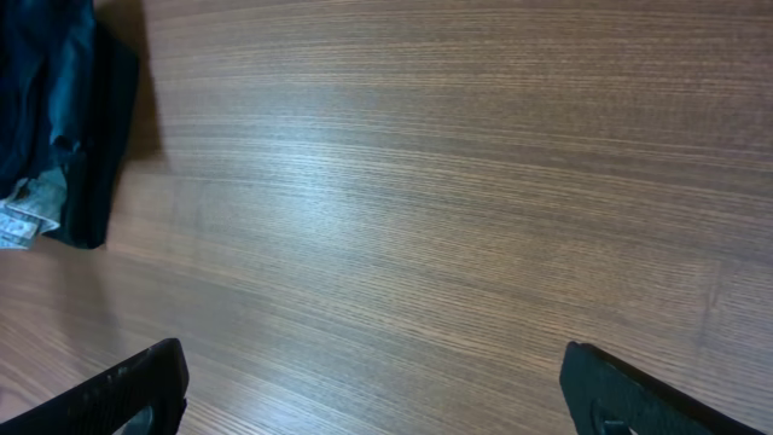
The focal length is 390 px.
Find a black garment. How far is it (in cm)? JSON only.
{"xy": [89, 173], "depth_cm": 45.0}
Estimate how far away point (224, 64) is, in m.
0.41
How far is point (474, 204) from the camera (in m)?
0.31
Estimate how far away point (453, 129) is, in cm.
31.6
